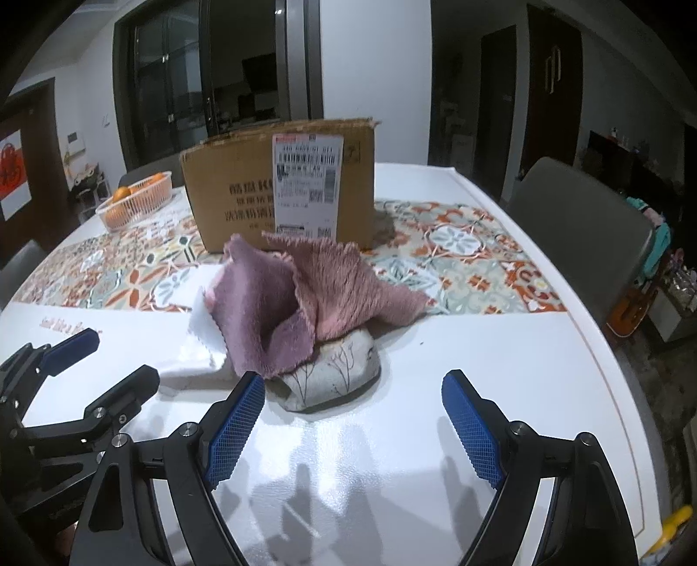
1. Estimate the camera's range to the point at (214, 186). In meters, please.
0.265
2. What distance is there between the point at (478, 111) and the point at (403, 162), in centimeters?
239.9
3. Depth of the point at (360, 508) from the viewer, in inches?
4.8
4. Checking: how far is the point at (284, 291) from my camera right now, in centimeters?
18.9
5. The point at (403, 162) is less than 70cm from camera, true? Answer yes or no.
No
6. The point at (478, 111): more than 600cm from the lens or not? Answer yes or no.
No
